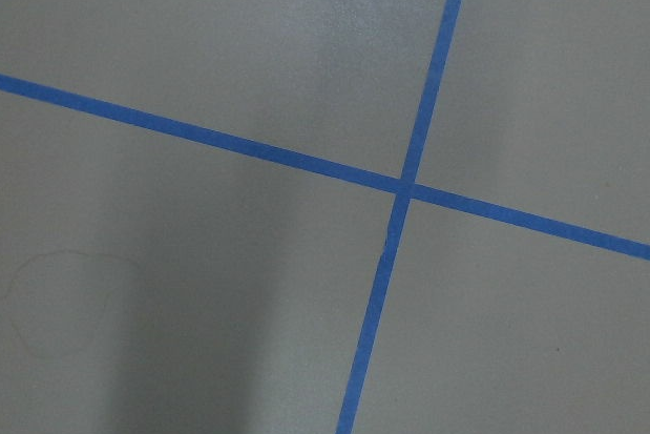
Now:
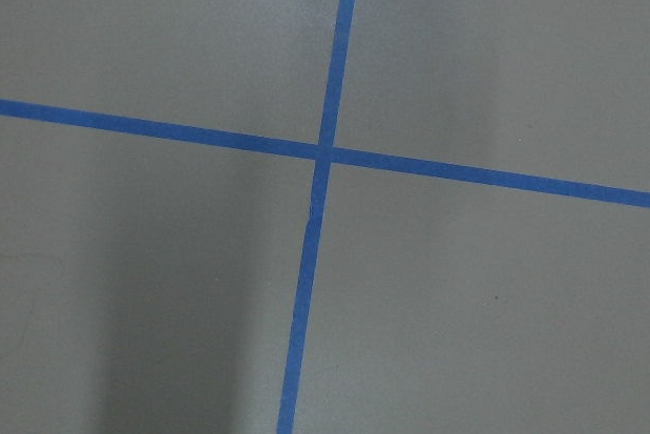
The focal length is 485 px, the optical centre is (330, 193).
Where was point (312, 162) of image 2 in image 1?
[391, 195]
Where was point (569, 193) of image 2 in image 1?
[637, 254]
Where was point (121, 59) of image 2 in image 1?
[218, 74]
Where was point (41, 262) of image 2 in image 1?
[117, 264]
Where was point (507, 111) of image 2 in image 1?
[586, 168]
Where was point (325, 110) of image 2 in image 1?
[410, 147]
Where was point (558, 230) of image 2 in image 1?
[623, 289]
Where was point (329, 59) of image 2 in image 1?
[420, 97]
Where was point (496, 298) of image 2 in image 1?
[556, 349]
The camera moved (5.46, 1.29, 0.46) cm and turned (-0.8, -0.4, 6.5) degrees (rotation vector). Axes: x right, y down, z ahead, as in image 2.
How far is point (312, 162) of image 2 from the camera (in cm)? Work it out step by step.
Same point in image 1: (391, 195)
Lens distortion: small
Without the rotation = (391, 195) rotated by (0.8, 0.4, -6.5) degrees = (394, 181)
Parallax in x = 394 - 312 = 82 px
Pixels from centre = 394 - 330 = 64 px
Depth = (focal length * move right - pixels from centre * move ahead) / parallax = (485 * 5.46 - 64 * 0.46) / 82 = (2648.1 - 29.44) / 82 = 2618.66 / 82 = 31.9 cm
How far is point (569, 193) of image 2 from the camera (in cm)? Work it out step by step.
Same point in image 1: (637, 254)
Lens distortion: small
Without the rotation = (637, 254) rotated by (0.8, 0.4, -6.5) degrees = (646, 212)
Parallax in x = 646 - 569 = 77 px
Pixels from centre = 646 - 330 = 316 px
Depth = (focal length * move right - pixels from centre * move ahead) / parallax = (485 * 5.46 - 316 * 0.46) / 77 = (2648.1 - 145.36) / 77 = 2502.74 / 77 = 32.5 cm
